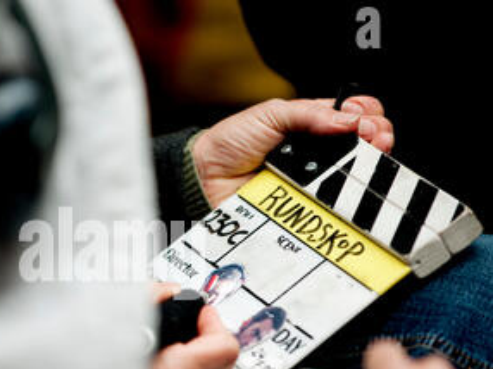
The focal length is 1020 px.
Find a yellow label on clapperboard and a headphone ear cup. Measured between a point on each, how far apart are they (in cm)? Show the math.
Yellow label on clapperboard: at (324, 231), depth ≈ 76.3 cm
Headphone ear cup: at (2, 156), depth ≈ 51.3 cm
Difference across the image ≈ 21.5 cm
Depth difference = 76.3 - 51.3 = 25.0 cm
Distance = √(difference across the image² + depth difference²) = √(21.5² + 25.0²) = 33.0 cm
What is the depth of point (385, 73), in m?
0.986
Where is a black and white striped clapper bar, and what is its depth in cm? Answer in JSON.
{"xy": [378, 197], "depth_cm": 76.6}
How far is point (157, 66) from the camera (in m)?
1.002
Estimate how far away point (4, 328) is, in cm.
53.6
